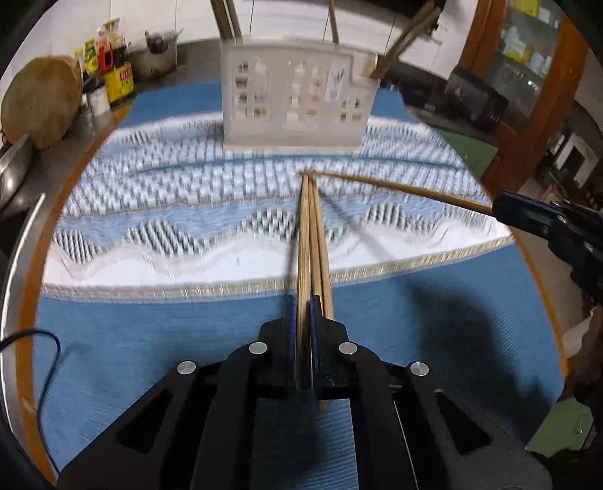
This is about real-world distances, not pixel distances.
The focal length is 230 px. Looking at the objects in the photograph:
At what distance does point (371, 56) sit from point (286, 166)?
199 millimetres

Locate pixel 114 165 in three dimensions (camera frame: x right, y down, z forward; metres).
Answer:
(-0.272, -0.112, 0.236)

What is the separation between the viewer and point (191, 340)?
0.486ft

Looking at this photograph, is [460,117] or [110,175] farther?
[460,117]

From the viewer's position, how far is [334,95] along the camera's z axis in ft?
0.76

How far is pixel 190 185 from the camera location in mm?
234

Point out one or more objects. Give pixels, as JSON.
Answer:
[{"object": "yellow tin", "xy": [121, 81]}]

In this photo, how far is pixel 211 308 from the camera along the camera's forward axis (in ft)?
0.54

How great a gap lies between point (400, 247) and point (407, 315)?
7.4cm

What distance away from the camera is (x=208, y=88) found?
40.0 centimetres

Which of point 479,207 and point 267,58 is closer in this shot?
point 479,207

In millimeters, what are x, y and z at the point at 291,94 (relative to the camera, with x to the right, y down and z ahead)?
(-14, -168, 223)

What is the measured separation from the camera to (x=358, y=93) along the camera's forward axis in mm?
234

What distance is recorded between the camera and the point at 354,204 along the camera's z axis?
0.826ft

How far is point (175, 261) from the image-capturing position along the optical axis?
0.597 ft

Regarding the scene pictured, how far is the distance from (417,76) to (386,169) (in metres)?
1.13

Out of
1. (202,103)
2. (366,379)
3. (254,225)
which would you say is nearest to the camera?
(366,379)

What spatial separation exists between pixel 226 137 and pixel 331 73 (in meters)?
0.15
